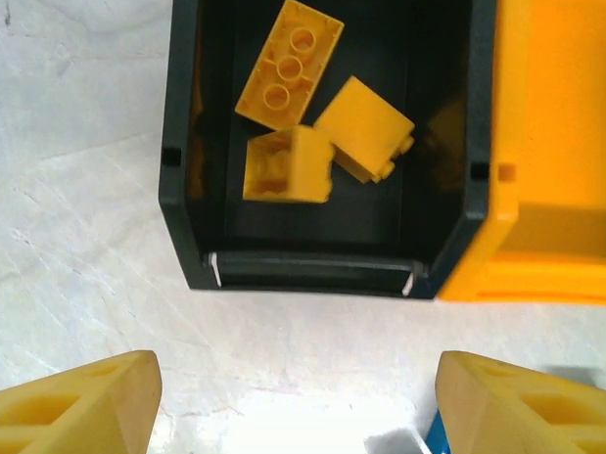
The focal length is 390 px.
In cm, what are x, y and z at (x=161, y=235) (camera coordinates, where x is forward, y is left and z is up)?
(21.4, 8.0, -0.5)

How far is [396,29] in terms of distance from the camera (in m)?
0.217

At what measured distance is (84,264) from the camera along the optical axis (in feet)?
0.697

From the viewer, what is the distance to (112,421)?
0.070 metres

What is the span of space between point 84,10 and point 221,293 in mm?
178

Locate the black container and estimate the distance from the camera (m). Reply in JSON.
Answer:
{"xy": [179, 138], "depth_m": 0.137}

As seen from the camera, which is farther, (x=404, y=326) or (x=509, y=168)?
(x=404, y=326)

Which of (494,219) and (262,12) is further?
(262,12)

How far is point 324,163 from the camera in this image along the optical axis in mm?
183

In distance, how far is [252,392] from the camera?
21.6cm

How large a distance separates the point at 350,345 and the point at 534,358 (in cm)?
10.7

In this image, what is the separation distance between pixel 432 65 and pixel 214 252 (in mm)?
133

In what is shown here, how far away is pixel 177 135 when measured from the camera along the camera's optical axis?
13.7cm

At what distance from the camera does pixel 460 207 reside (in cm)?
14.4

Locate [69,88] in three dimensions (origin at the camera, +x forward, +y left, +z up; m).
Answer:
(0.212, 0.132, 0.078)

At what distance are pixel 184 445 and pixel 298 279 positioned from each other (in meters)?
0.124

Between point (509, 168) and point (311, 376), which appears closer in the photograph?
point (509, 168)

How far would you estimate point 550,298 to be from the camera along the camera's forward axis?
0.188 meters
